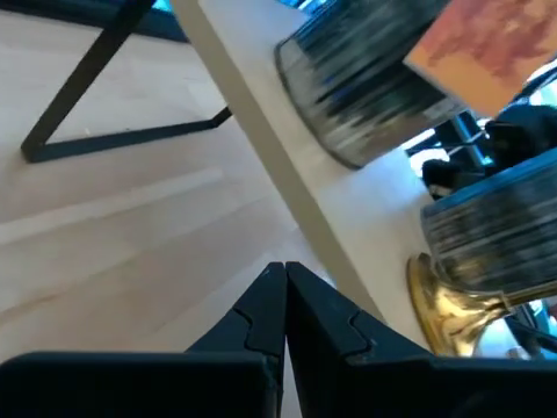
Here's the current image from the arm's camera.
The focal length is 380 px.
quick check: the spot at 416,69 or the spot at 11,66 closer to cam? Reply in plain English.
Between the spot at 416,69 and the spot at 11,66, the lens is nearest to the spot at 416,69.

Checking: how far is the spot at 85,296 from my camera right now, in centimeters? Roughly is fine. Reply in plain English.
The camera sees the spot at 85,296 at a depth of 21 centimeters.

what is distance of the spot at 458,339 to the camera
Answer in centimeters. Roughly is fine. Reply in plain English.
In camera coordinates, the spot at 458,339 has a depth of 19 centimeters.

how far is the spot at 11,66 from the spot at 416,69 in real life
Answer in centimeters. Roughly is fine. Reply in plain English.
The real-world distance between the spot at 416,69 and the spot at 11,66 is approximately 25 centimeters.

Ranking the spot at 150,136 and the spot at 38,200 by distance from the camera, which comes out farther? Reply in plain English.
Checking the spot at 150,136 against the spot at 38,200, the farther from the camera turns out to be the spot at 150,136.

